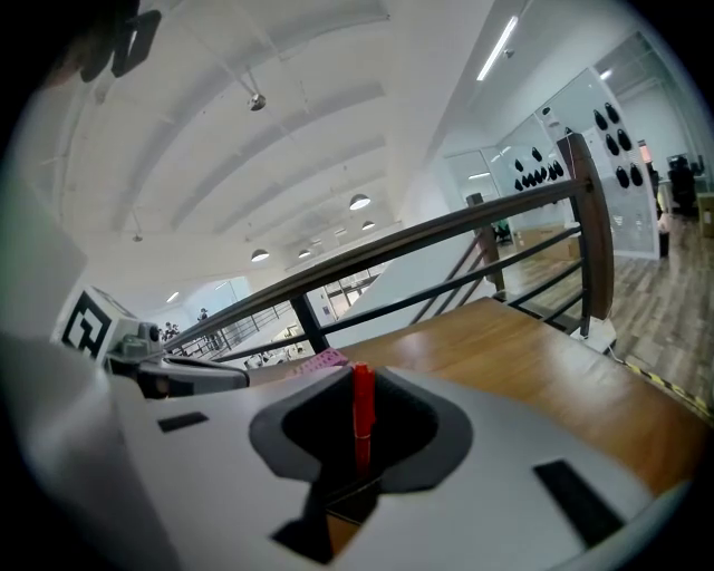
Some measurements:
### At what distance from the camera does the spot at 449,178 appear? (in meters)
Approx. 2.66 m

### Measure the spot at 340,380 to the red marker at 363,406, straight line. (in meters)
Approx. 0.03 m

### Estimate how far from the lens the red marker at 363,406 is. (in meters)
Approx. 0.09 m

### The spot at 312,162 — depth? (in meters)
Approx. 3.25 m

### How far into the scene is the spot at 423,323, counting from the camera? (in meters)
Approx. 0.48 m

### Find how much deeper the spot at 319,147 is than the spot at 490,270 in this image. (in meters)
Approx. 2.40 m

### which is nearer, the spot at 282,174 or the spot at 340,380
The spot at 340,380

